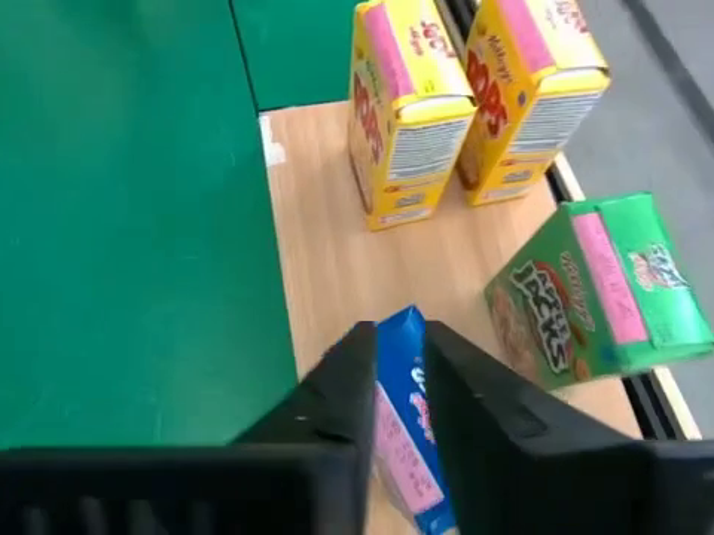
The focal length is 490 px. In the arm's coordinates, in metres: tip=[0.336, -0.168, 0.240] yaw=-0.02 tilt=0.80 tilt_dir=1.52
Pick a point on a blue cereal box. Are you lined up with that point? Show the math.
Blue cereal box: pixel (406, 452)
Where the gripper would land if it went straight down: (388, 400)
Error right in the picture ≈ 0.006 m
Error up in the picture ≈ -0.017 m
Picture right, in the arm's axes = (cos(yaw), sin(yaw)) = (cos(-0.02), sin(-0.02)) = (1.000, -0.020)
Picture up, in the arm's axes = (-sin(yaw), cos(yaw)) = (0.020, 1.000)
Move = error right × picture right + error up × picture up = 0.006 × (1.000, -0.020) + (-0.017) × (0.020, 1.000) = (0.006, -0.017) m
New position = tip + move = (0.336, -0.168) + (0.006, -0.017) = (0.342, -0.185) m
Length of the move = √(0.006² + (-0.017)²) = 0.018 m
Lined up (within 0.02 m)? 0.018 < 0.02, so yes
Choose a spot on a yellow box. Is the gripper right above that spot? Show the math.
Yellow box: pixel (411, 91)
Where the gripper would land if it went straight down: (388, 400)
Error right in the picture ≈ 0.013 m
Error up in the picture ≈ 0.133 m
Picture right, in the arm's axes = (cos(yaw), sin(yaw)) = (cos(-0.02), sin(-0.02)) = (1.000, -0.020)
Picture up, in the arm's axes = (-sin(yaw), cos(yaw)) = (0.020, 1.000)
Move = error right × picture right + error up × picture up = 0.013 × (1.000, -0.020) + 0.133 × (0.020, 1.000) = (0.016, 0.133) m
New position = tip + move = (0.336, -0.168) + (0.016, 0.133) = (0.352, -0.035) m
Length of the move = √(0.016² + 0.133²) = 0.134 m
Lined up (within 0.02 m)? 0.134 ≥ 0.02, so no
